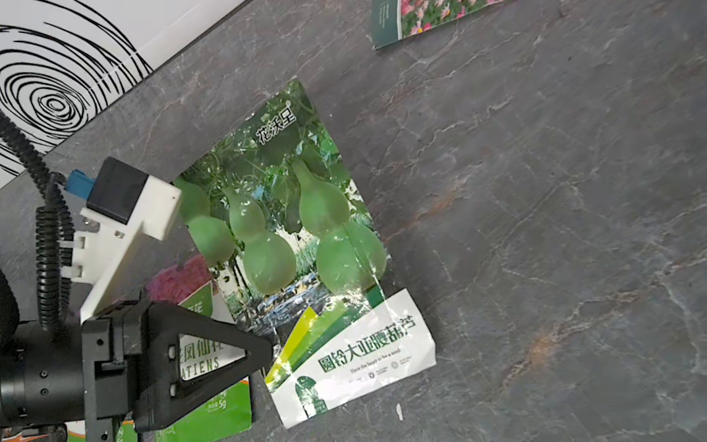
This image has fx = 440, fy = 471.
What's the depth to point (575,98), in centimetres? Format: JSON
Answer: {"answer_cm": 27.2}
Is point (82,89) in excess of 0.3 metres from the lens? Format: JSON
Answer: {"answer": true}
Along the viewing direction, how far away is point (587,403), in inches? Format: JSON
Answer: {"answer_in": 8.6}
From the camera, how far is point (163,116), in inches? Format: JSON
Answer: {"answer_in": 18.5}
